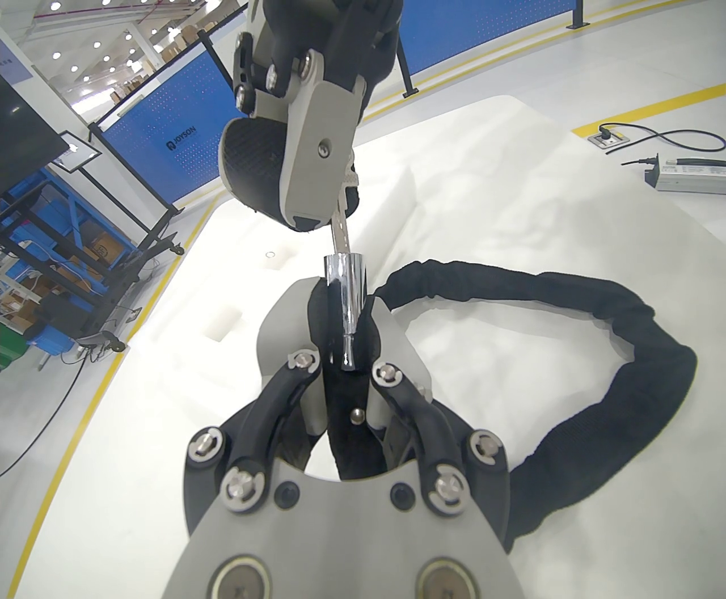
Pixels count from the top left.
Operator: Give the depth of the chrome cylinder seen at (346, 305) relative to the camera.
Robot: 11.3 centimeters
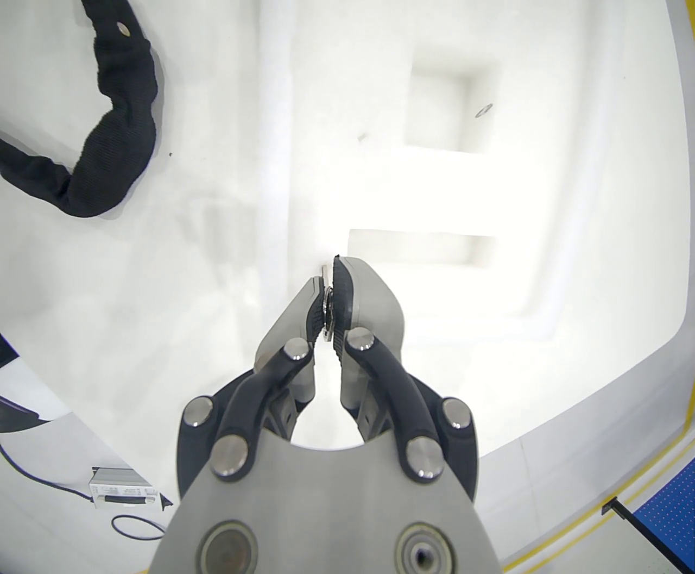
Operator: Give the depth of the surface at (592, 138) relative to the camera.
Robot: 14.7 centimeters
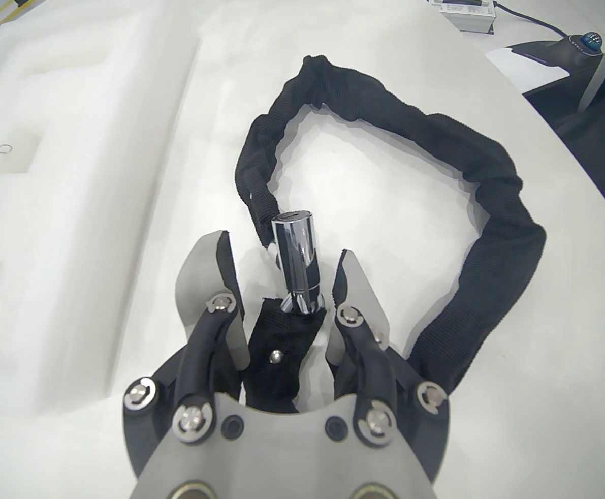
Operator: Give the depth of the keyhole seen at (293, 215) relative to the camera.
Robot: 11.2 centimeters
